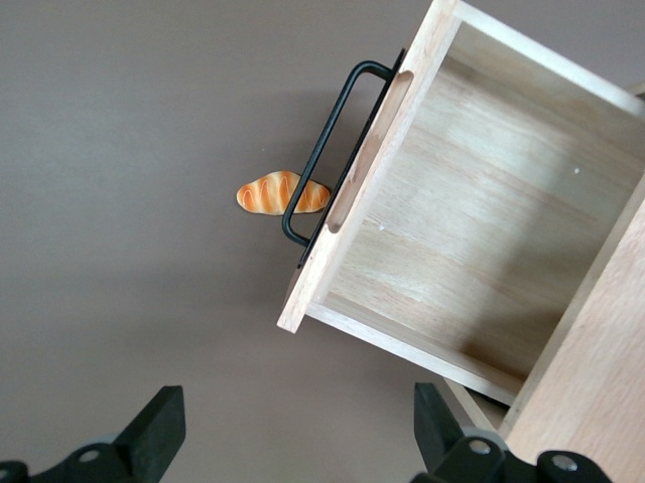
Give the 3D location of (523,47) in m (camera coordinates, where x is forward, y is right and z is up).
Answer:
(0.321, 0.164, 0.165)

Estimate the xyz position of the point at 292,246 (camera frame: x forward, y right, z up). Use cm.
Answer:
(60.7, -5.1, 0.2)

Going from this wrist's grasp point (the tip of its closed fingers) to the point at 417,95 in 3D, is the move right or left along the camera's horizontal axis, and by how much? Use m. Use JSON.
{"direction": "right", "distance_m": 0.081}

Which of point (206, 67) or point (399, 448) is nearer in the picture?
point (206, 67)

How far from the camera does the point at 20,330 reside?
24.27 inches

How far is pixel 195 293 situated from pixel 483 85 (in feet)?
1.60

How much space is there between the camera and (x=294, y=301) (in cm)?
30.4

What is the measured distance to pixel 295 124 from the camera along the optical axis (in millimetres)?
581

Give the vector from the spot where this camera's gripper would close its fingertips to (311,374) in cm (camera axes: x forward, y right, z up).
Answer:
(47.6, -1.0, -15.7)

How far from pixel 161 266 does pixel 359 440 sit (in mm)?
435

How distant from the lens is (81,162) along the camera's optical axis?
1.907ft

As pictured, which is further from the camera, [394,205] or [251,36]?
[251,36]

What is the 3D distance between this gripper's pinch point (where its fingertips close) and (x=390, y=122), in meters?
0.21

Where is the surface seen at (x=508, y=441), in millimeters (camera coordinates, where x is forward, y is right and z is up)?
(305, 144, -153)

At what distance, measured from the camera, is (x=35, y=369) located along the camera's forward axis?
0.63 meters

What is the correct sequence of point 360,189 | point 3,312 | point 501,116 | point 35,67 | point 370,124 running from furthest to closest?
point 3,312
point 35,67
point 501,116
point 370,124
point 360,189

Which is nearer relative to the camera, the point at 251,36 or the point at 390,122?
the point at 390,122

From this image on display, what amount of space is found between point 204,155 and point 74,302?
312mm

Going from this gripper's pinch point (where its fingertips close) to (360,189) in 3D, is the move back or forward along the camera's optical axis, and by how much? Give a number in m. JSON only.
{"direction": "forward", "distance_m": 0.131}

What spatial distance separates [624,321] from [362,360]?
0.40 m

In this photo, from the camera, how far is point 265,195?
1.834 feet

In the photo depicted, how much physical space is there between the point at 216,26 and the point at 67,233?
0.38 metres

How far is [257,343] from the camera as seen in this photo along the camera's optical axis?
0.63 meters

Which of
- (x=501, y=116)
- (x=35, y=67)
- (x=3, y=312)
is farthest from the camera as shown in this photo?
(x=3, y=312)

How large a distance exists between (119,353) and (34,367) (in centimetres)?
13.8

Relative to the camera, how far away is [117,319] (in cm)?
61.8

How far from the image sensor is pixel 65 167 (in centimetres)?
58.2
